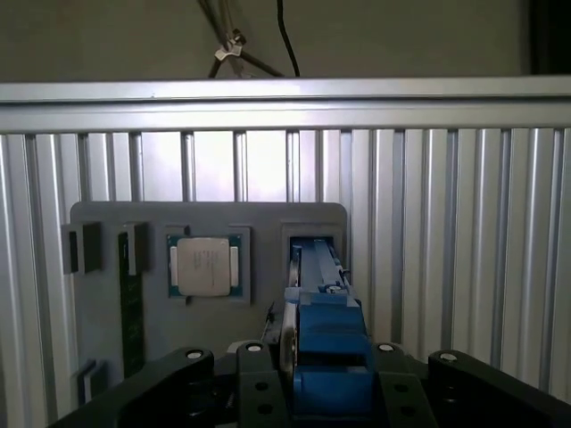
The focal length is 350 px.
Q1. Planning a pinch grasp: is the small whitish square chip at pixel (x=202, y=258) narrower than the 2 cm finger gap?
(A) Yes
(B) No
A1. B

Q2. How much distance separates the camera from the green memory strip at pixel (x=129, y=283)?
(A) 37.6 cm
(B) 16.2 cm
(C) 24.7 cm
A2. C

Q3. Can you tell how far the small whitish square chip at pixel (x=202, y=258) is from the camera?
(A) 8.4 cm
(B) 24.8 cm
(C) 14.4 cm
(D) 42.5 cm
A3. B

